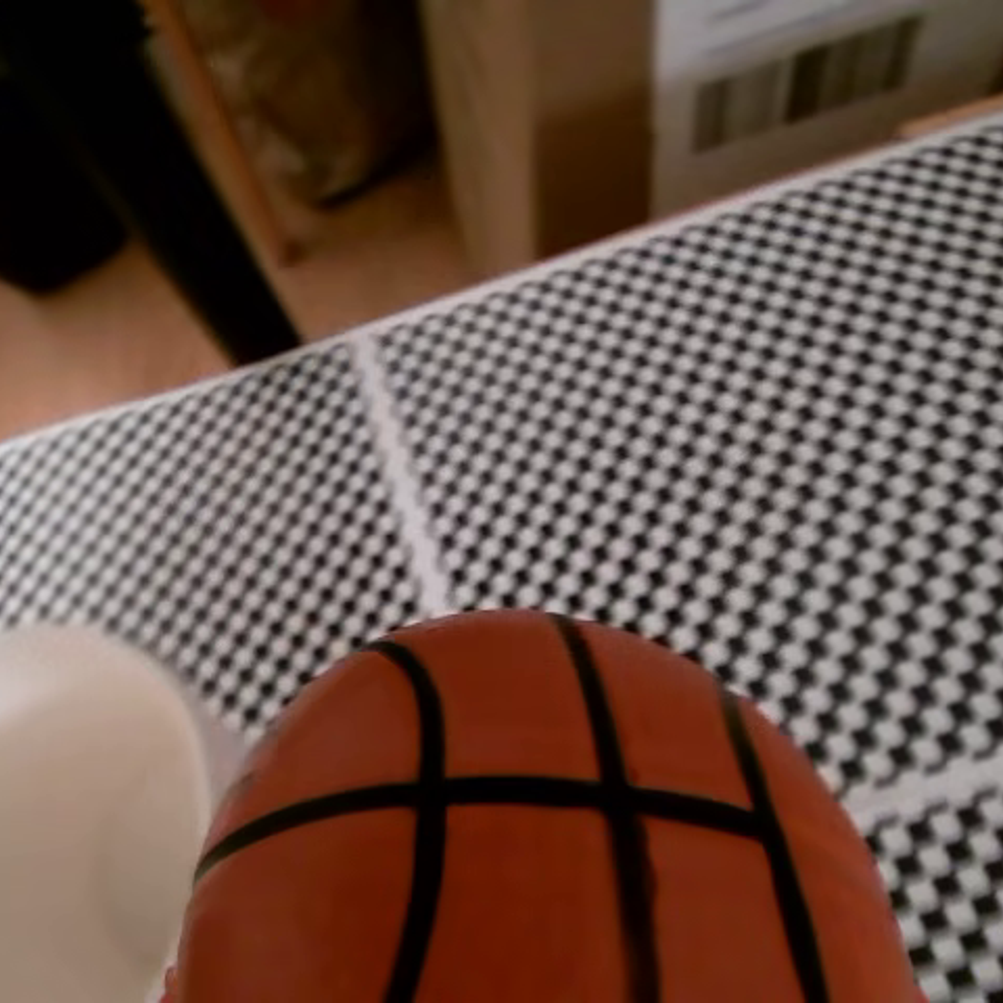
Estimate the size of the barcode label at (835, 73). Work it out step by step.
Actual span ≈ 12.8 cm
Opposite edges: (696, 120), (913, 48)
Apparent span = √((913 - 696)² + (120 - 48)²) = 229 px
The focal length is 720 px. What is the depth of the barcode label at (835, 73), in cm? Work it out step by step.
Distance = focal length · actual span / apparent span = 720 · 12.8 / 229 = 40.2 cm
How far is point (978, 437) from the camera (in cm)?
23.1
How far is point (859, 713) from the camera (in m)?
0.21
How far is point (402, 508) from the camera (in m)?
0.25
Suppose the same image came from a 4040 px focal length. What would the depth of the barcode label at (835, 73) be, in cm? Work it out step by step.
Distance = focal length · actual span / apparent span = 4040 · 12.8 / 229 = 225.8 cm
